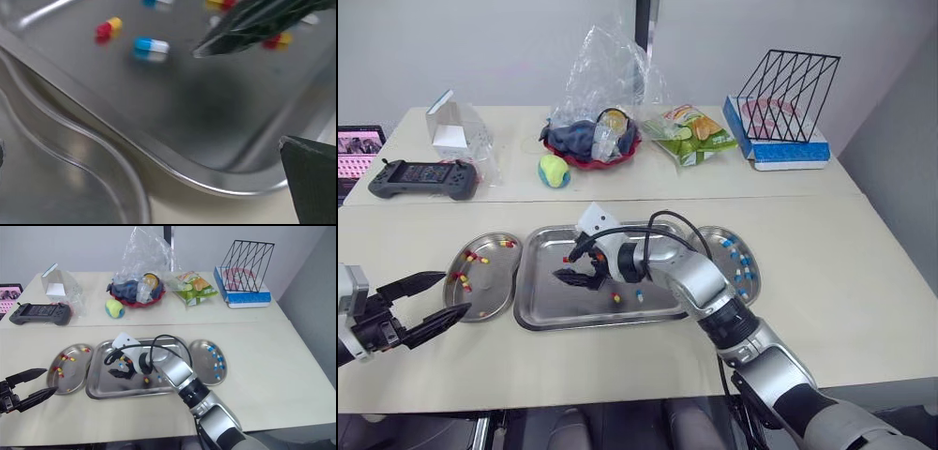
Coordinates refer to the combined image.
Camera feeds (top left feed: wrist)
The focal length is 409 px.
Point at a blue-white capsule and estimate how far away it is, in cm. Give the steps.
Pixel: (149, 48)
Opposite edges: (132, 46), (167, 54)
Size in pixels = √((167 - 132)² + (54 - 46)²) = 36 px
Real size ≈ 2.3 cm
Depth = focal length × real size / size in pixels = 409 × 2.3 / 36 = 26.1 cm
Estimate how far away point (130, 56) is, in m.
0.259
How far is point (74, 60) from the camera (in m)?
0.249
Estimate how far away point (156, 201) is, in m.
0.183
